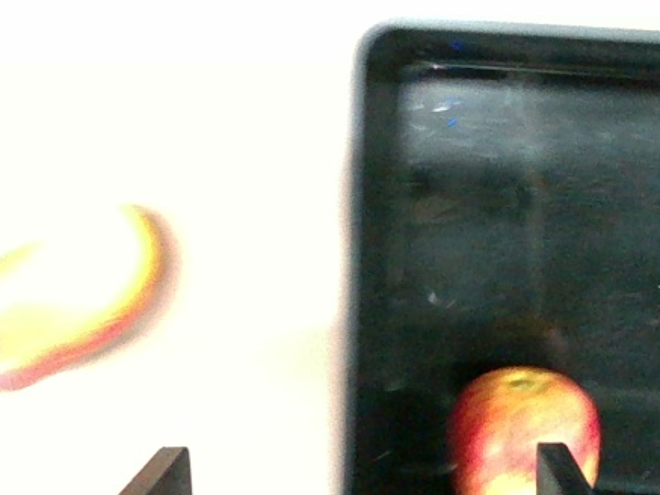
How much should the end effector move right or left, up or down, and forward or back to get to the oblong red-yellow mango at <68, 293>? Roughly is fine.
Estimate: 15cm left, 3cm up and 11cm forward.
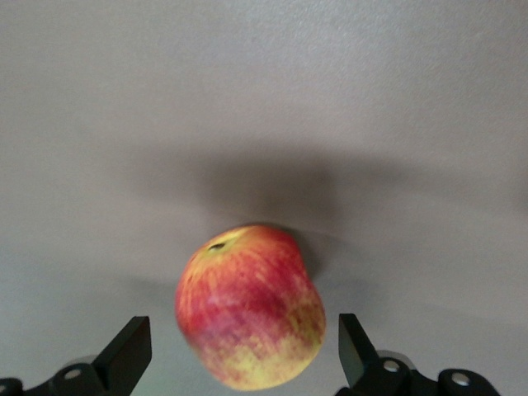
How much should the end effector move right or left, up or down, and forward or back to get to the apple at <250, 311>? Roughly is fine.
Estimate: 0cm right, 2cm up and 4cm back.
